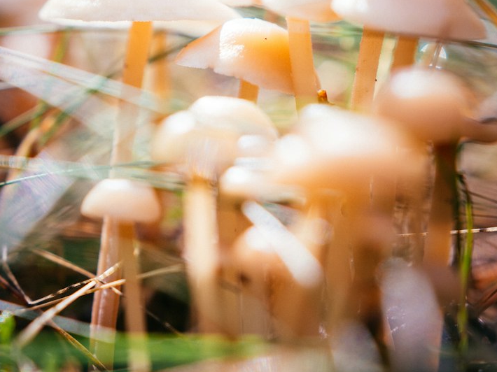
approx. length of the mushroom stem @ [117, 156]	2 inches.
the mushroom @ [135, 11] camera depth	5 inches.
